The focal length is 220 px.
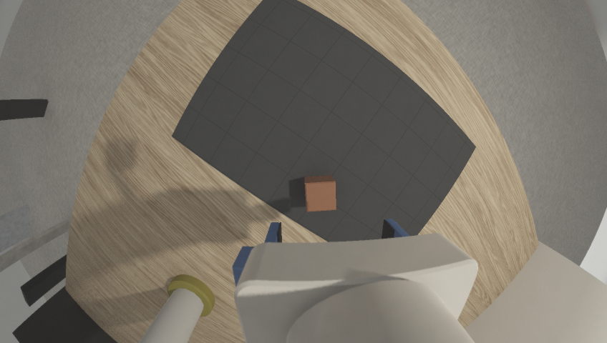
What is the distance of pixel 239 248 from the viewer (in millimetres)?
308

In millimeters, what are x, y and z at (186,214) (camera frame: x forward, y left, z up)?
(297, 176, -64)

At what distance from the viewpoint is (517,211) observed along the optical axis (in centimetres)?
30.5

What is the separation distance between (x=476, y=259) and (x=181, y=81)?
599mm

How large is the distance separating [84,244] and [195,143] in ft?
1.39

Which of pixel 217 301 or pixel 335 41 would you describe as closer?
pixel 335 41

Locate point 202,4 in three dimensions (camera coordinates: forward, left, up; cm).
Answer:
(23.6, 14.7, 24.4)

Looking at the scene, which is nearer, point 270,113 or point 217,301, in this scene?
point 270,113

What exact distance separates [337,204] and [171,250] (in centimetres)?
28.3

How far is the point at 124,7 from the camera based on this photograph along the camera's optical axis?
719 millimetres

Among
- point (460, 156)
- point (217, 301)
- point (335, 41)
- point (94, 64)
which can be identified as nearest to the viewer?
point (335, 41)

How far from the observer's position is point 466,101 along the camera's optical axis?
26.5 centimetres

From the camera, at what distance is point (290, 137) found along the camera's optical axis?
0.901 ft

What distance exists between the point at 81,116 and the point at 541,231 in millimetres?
3456

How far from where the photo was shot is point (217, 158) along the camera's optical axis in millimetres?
279

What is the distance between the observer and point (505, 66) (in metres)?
0.80

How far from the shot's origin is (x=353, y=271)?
0.06 meters
